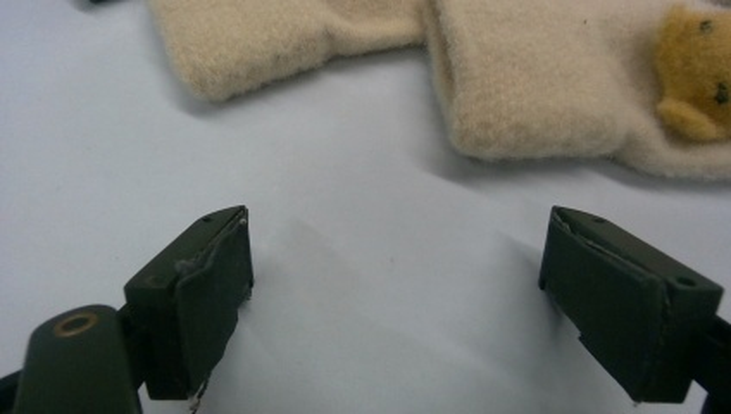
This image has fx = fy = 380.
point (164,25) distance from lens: 13.1 centimeters.
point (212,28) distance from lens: 12.8 centimeters.
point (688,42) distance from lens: 11.1 centimeters.
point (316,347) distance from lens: 9.6 centimeters.
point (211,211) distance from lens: 11.5 centimeters.
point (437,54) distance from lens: 13.0 centimeters.
